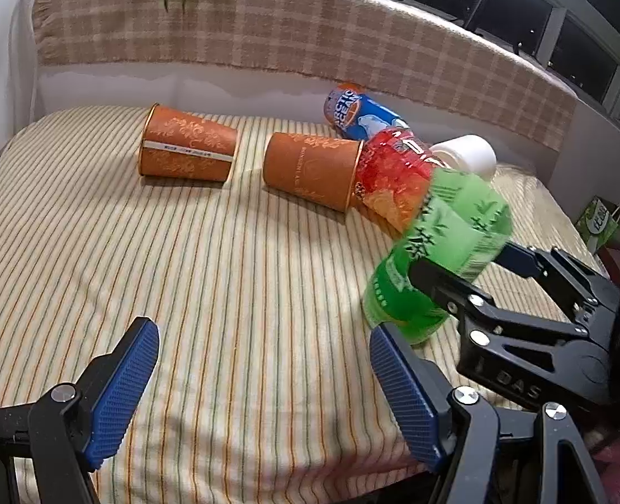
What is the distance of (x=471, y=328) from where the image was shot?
5.39 inches

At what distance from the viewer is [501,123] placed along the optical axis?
0.513 metres

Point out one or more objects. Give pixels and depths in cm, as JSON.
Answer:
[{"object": "cup", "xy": [438, 251], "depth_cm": 18.9}]

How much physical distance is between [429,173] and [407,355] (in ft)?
0.742

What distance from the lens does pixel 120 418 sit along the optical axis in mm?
72

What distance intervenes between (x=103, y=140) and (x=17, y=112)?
18.8 centimetres

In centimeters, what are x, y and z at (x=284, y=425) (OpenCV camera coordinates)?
(-1.2, 10.3, 18.7)

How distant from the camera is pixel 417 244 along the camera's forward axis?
0.199 meters

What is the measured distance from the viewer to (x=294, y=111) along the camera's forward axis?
0.464 metres

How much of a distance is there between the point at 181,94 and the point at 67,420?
1.531ft

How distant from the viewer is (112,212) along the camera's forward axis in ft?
0.863

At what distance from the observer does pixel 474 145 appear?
384 mm

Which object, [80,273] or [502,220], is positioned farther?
[80,273]

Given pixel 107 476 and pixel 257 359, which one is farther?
pixel 257 359

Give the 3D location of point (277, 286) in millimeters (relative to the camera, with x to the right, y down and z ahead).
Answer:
(-24, 26, 256)

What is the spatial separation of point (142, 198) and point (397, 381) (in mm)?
274

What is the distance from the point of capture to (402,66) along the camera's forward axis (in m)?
0.429

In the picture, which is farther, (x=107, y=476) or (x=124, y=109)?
(x=124, y=109)
